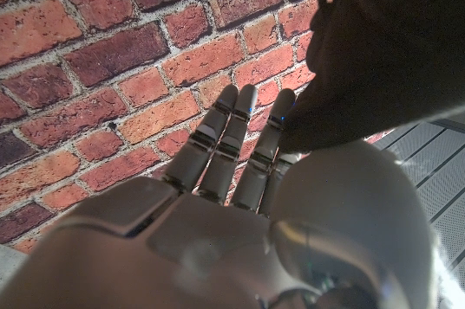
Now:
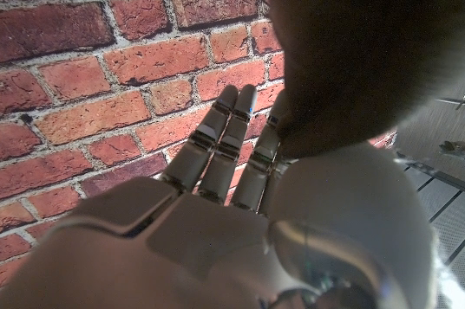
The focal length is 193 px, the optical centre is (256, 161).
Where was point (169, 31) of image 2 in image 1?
[210, 33]
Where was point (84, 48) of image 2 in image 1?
[148, 61]
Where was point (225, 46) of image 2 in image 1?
[257, 37]
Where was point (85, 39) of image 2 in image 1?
[148, 54]
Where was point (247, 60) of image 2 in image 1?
[277, 46]
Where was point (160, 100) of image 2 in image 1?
[207, 96]
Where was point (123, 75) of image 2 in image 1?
[177, 79]
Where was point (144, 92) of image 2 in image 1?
[194, 90]
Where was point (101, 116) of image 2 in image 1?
[163, 116]
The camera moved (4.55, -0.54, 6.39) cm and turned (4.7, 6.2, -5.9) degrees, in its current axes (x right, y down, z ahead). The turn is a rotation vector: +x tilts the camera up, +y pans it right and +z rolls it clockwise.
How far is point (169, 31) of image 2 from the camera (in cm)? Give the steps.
In image 1: (210, 33)
Lens distortion: small, but non-square pixels can throw off triangulation
Depth by eye ~ 38.1 cm
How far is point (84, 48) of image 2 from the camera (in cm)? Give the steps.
In image 1: (148, 61)
Lens distortion: small, but non-square pixels can throw off triangulation
Depth by eye ~ 33.8 cm
